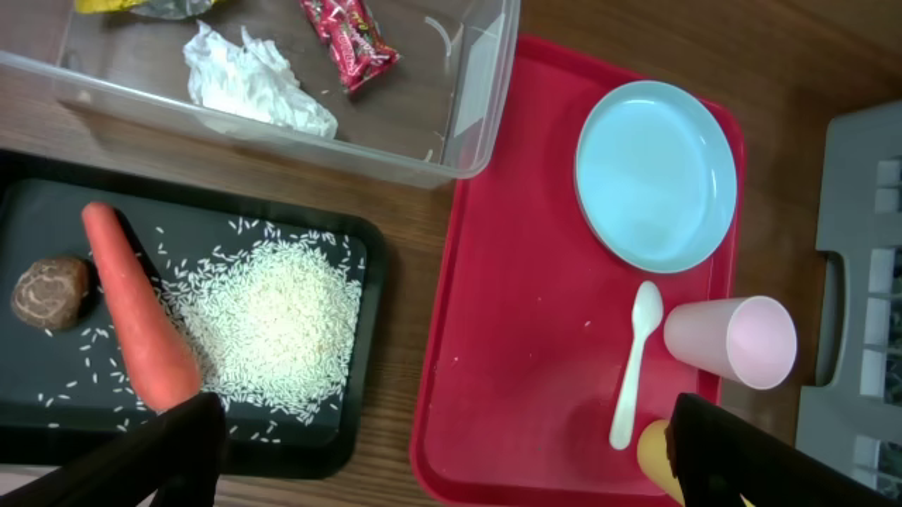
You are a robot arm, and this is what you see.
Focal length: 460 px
Q: If this photo were flipped left-to-right, would the carrot appear to the right or left of the red wrapper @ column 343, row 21?
A: right
Q: Which direction, left or right, in the image should the red wrapper be carried to place it onto the carrot?
A: left
